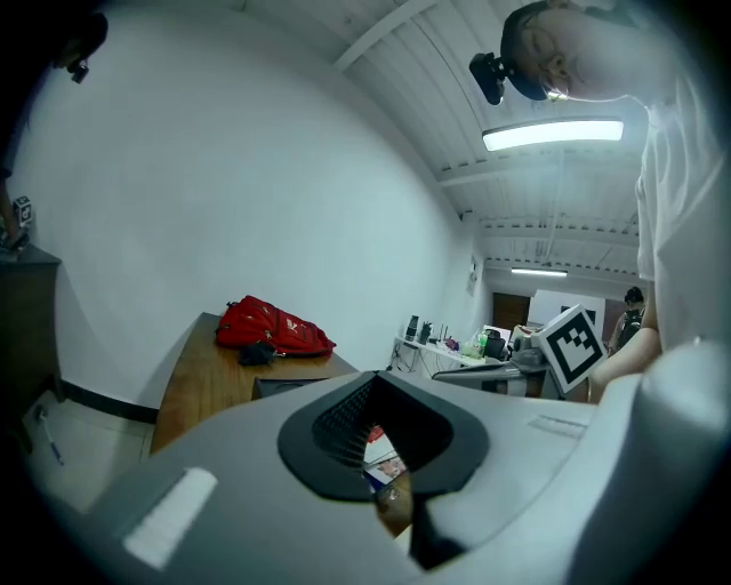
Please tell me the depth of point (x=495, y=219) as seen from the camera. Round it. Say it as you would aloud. Two hundred forty-eight centimetres.
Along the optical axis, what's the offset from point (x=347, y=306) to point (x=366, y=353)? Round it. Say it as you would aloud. Nineteen centimetres.
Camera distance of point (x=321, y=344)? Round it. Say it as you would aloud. Eighty-one centimetres.
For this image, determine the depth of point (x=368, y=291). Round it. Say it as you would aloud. One hundred thirty-four centimetres.
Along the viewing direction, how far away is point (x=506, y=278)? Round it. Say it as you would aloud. Four hundred four centimetres.
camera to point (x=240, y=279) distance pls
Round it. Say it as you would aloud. Seventy-five centimetres.
